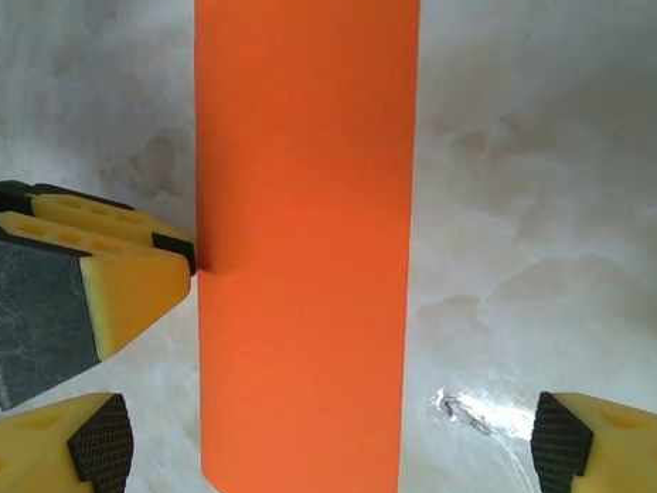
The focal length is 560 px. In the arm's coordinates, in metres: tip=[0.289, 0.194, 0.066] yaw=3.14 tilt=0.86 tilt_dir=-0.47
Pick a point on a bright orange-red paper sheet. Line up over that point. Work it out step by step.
Bright orange-red paper sheet: pixel (306, 26)
Where the gripper would land: (500, 342)
Error right in the image: about -0.064 m
Error up in the image: about 0.082 m
Image right, in the arm's axes = (cos(yaw), sin(yaw)) = (cos(3.14), sin(3.14)) = (-1.000, 0.002)
Image up, in the arm's axes = (-sin(yaw), cos(yaw)) = (-0.002, -1.000)
Move = error right * image right + error up * image up = -0.064 * (-1.000, 0.002) + 0.082 * (-0.002, -1.000) = (0.064, -0.082) m
Goal = tip + move = (0.289, 0.194) + (0.064, -0.082) = (0.353, 0.112) m
Length of the move = sqrt(0.064^2 + (-0.082)^2) = 0.104 m
Lined up already (within 0.02 m)? 0.104 >= 0.02, so no
